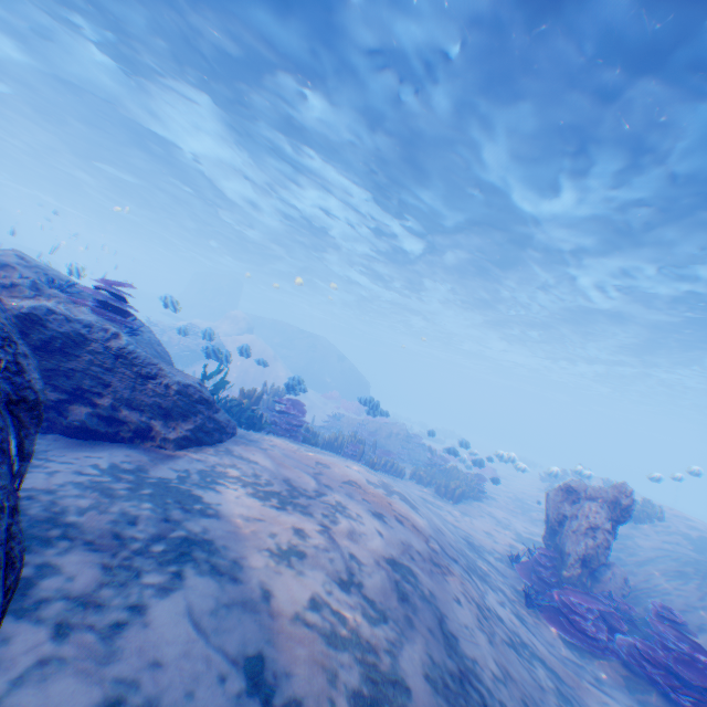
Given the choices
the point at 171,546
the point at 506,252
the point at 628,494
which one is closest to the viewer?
the point at 171,546

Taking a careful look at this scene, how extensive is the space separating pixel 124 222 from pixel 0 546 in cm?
5199

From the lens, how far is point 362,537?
4523 millimetres

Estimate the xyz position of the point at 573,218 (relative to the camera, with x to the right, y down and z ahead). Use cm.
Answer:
(935, -574, 1500)

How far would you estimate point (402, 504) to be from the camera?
657 centimetres

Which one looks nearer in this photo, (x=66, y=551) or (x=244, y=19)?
(x=66, y=551)

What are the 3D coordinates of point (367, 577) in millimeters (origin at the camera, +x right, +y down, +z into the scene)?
(147, 2385, 3770)

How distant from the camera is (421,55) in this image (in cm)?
1006

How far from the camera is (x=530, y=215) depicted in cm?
1580

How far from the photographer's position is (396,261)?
26.7m

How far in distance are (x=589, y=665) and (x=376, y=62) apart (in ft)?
49.9

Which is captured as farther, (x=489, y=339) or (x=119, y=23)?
(x=489, y=339)

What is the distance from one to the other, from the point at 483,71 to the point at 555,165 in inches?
176

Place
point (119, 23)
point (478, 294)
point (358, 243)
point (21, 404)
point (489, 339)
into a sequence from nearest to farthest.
point (21, 404)
point (119, 23)
point (358, 243)
point (478, 294)
point (489, 339)

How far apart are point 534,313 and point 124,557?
30546mm

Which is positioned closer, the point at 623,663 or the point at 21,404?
the point at 21,404

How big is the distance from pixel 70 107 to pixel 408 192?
63.4 feet

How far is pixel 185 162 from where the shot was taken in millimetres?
21688

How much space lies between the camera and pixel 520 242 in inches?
720

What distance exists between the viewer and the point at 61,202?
43562 mm

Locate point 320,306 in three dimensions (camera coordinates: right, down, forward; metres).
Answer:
(-5.32, -7.67, 57.75)

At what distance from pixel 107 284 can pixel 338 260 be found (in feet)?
86.0

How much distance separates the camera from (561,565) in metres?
8.04
